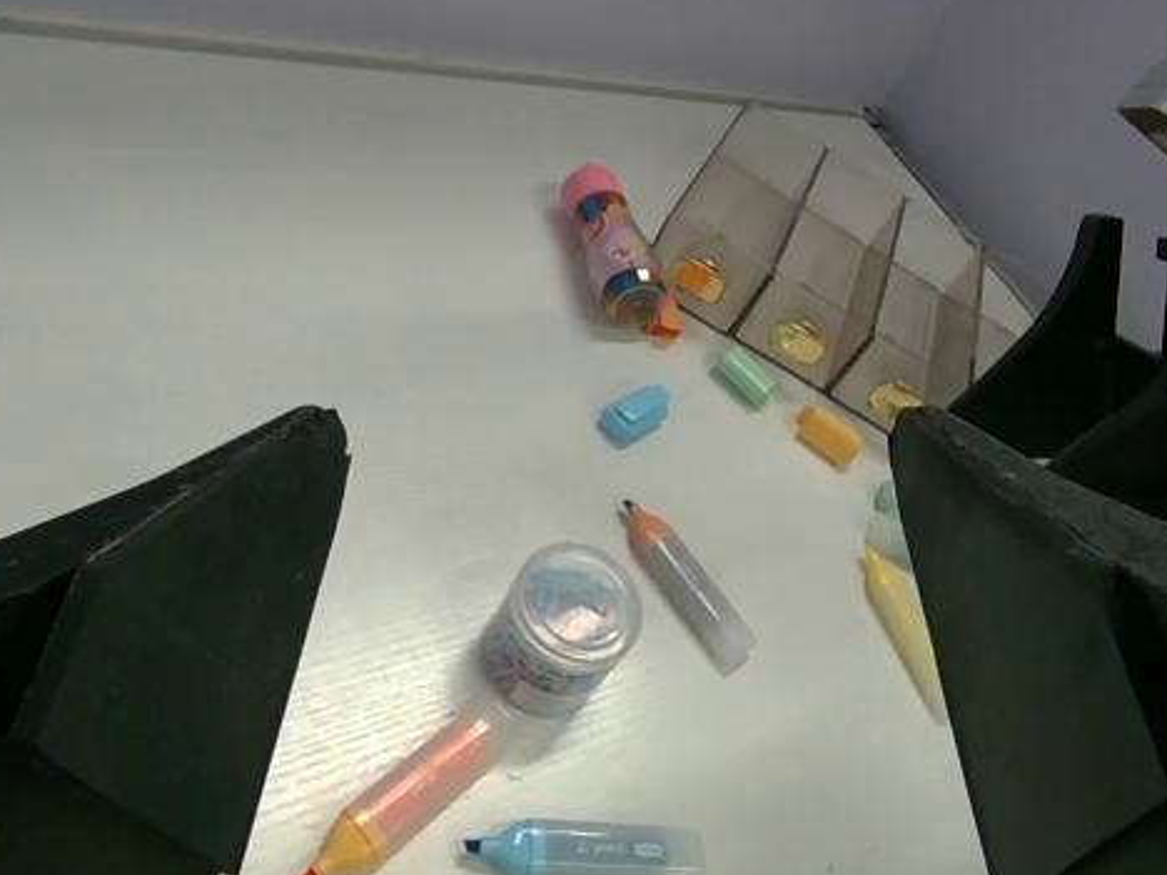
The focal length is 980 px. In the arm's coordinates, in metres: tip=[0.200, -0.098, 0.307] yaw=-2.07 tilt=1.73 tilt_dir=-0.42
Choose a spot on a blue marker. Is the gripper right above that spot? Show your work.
Blue marker: at (532, 851)
Spot straight below the gripper: below the image
Gap right in the image: about 0.085 m
Gap up in the image: about 0.050 m
Image right, in the arm's axes = (cos(yaw), sin(yaw)) = (cos(-2.07), sin(-2.07)) = (-0.479, -0.878)
Image up, in the arm's axes = (-sin(yaw), cos(yaw)) = (0.878, -0.479)
Move = gap right * image right + gap up * image up = 0.085 * (-0.479, -0.878) + 0.050 * (0.878, -0.479) = (0.003, -0.099) m
Target = tip + move = (0.200, -0.098) + (0.003, -0.099) = (0.203, -0.197) m
Distance to move = sqrt(0.003^2 + (-0.099)^2) = 0.099 m
Lined up (within 0.02 m)? 0.099 >= 0.02, so no
